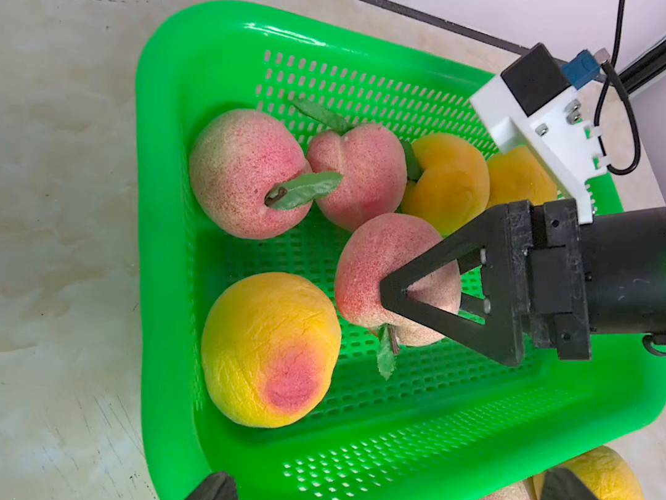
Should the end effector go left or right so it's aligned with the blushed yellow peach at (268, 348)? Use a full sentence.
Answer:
In the photo, the blushed yellow peach at (268, 348) is found to the left of the gripper.
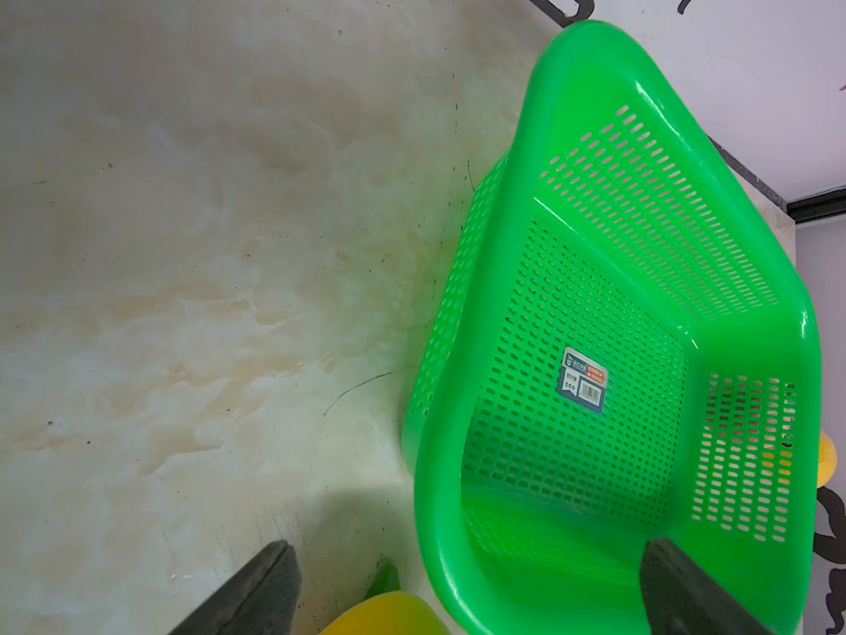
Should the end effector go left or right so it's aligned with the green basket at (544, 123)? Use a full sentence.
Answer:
In the photo, the green basket at (544, 123) is found to the right of the gripper.
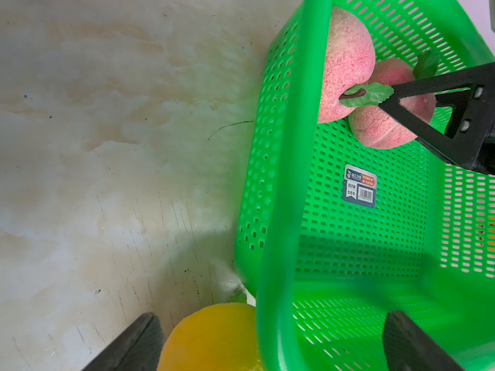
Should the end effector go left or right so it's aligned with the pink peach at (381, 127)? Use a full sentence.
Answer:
In the photo, the pink peach at (381, 127) is found to the right of the gripper.
